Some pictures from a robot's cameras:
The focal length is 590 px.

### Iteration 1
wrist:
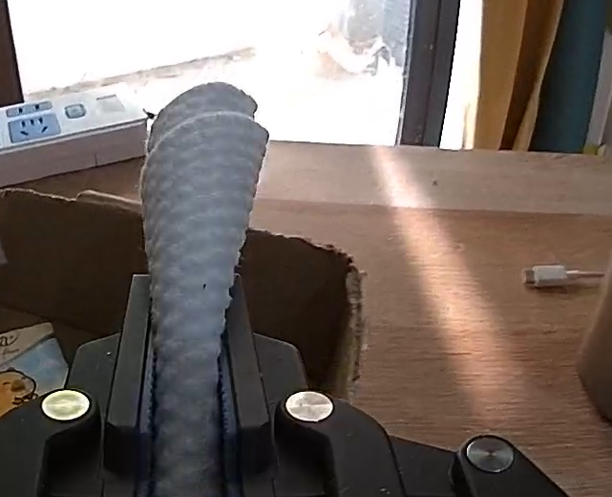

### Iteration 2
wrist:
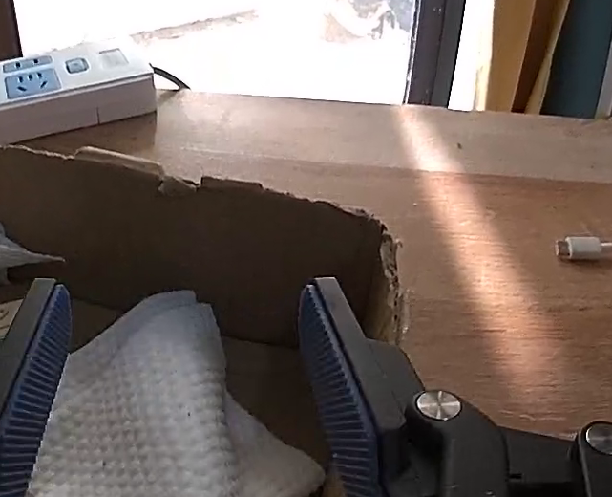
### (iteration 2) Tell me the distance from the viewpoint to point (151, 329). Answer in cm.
18.2

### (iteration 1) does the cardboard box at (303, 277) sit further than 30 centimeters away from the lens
No.

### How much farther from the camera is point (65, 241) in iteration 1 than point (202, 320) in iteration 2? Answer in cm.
3.4

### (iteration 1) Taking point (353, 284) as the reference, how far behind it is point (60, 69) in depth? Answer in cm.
113.0

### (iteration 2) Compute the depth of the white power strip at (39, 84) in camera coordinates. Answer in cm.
32.4

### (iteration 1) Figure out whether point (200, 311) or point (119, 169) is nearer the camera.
point (200, 311)

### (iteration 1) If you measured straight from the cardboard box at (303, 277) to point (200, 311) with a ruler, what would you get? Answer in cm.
11.6

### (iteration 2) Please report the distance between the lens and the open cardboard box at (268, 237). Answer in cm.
19.5

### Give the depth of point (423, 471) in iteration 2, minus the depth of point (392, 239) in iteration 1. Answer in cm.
-24.4

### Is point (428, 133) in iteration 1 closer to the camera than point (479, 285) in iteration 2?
No.

